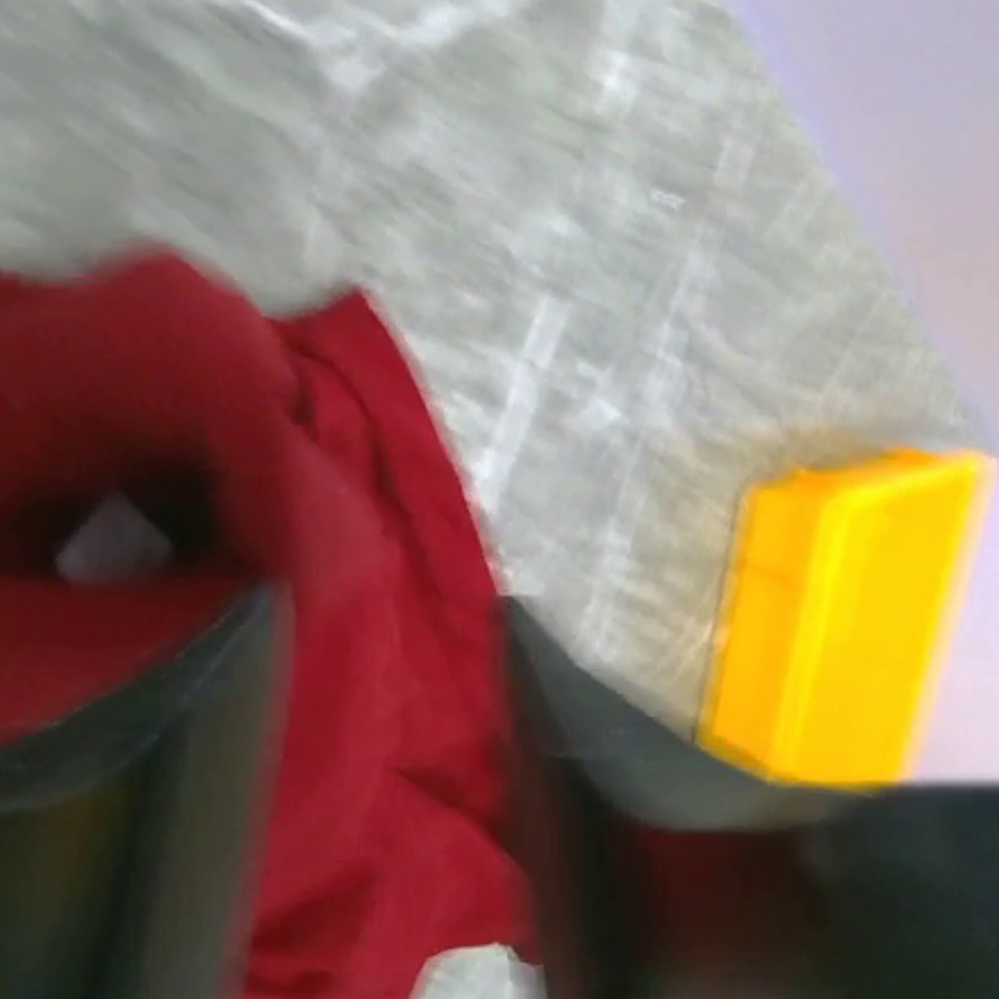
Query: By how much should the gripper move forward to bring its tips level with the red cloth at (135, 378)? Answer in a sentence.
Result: The fingertips would come level with the red cloth after a forward move of 0.097 m.
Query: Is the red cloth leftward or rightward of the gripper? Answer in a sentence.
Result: Horizontally, the red cloth is offset from the gripper to the left.
